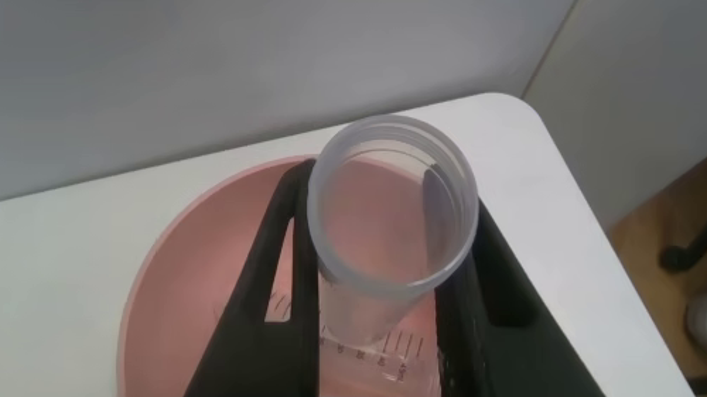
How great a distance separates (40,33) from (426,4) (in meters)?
0.18

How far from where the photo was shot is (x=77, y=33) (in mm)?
189

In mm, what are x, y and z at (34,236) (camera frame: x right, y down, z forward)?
(-186, 22, 258)

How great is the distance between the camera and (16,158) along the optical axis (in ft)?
0.79

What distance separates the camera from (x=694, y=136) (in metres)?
0.56

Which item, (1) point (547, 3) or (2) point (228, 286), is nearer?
(2) point (228, 286)

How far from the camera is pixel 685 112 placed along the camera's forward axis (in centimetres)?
48.2

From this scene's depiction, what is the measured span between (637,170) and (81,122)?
0.64 m

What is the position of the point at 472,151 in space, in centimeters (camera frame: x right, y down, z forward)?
(7.5, -2.9, 29.4)

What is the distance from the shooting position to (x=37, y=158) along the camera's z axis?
246mm

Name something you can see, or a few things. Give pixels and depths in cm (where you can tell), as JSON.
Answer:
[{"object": "tube", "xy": [388, 209]}, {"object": "bowl", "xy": [190, 308], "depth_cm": 20.1}]

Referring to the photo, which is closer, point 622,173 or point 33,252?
point 33,252

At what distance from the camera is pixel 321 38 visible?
23.5cm

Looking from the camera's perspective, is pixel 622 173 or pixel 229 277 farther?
pixel 622 173

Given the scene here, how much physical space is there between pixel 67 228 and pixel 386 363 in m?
0.20

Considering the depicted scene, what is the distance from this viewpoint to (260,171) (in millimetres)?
198

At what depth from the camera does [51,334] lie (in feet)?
0.77

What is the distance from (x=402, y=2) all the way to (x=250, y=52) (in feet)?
0.26
